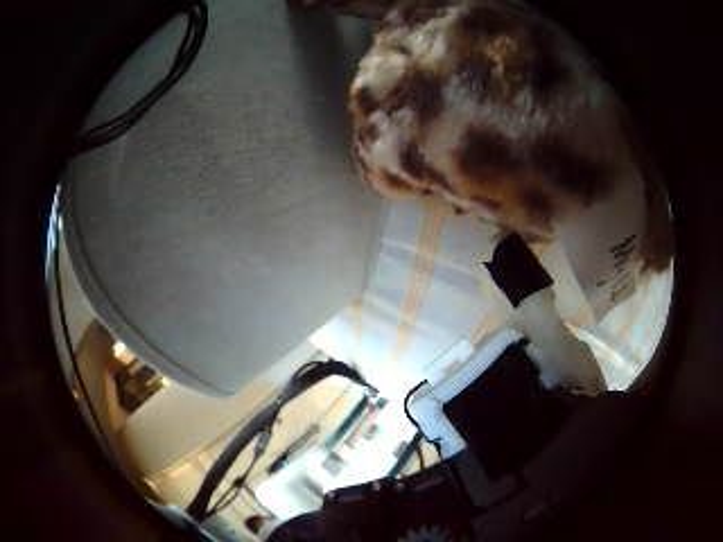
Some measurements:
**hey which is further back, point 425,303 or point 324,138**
It would be point 425,303.

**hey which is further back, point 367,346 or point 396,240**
It would be point 367,346.

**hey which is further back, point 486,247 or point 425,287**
It would be point 425,287.

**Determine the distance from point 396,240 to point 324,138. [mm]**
Around 91 millimetres.

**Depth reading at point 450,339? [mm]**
It's about 140 millimetres away.

